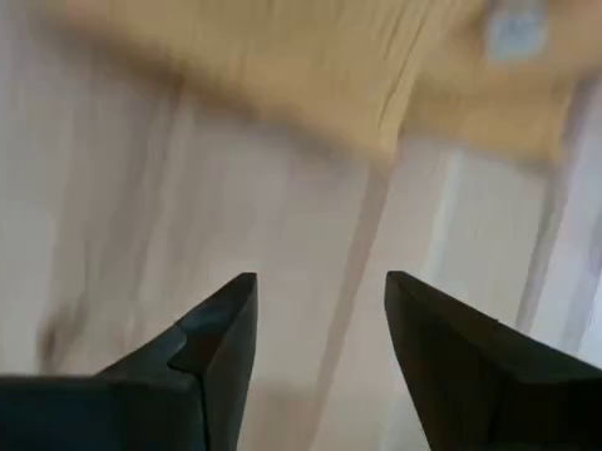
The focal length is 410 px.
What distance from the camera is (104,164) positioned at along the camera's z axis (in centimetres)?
16.5

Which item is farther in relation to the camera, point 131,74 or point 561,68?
point 561,68

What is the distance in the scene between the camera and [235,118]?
0.178 m

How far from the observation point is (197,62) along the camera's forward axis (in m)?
0.170

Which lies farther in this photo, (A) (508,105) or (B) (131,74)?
(A) (508,105)

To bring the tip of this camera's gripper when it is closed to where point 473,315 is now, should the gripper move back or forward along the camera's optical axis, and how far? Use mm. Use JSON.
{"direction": "back", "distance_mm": 29}

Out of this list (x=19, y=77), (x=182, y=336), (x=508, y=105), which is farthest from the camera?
(x=508, y=105)

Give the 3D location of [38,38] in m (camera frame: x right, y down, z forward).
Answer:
(-0.101, -0.072, 0.151)

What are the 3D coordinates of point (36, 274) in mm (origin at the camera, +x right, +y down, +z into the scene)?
(-108, 20, 162)

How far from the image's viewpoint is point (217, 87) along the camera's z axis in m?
0.174

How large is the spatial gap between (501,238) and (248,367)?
18.8 cm

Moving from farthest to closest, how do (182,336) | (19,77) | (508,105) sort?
(508,105) > (19,77) > (182,336)

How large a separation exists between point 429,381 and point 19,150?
16.6cm

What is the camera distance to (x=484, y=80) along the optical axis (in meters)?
0.214

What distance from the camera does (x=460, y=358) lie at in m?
0.071

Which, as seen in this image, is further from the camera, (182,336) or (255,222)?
(255,222)

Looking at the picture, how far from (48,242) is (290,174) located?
0.350 ft

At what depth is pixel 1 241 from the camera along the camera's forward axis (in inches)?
6.16

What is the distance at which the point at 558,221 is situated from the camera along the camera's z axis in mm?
242

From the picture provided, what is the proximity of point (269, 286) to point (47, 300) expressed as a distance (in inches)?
3.75

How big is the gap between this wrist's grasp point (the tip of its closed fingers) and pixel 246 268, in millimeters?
86

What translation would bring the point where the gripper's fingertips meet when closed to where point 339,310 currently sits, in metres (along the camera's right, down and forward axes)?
(0.013, 0.024, 0.098)

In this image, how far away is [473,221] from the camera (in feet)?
0.736

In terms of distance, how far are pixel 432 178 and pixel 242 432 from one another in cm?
16.1

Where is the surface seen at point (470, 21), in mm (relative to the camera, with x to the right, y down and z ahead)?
(86, -103, 207)

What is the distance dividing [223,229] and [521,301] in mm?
179

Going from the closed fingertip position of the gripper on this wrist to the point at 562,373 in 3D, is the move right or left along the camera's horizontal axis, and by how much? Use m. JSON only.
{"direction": "right", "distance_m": 0.031}
